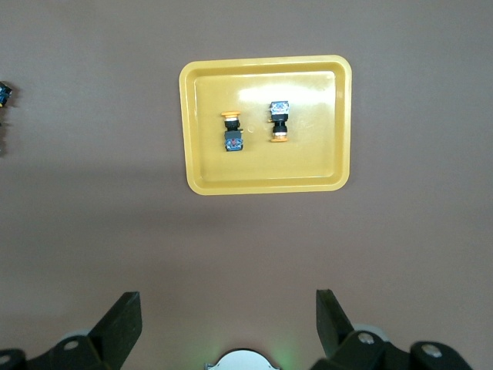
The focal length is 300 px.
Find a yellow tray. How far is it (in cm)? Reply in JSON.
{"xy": [310, 162], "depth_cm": 63.0}
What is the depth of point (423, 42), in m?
0.574
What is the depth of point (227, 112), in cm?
58.7
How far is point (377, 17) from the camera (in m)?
0.567
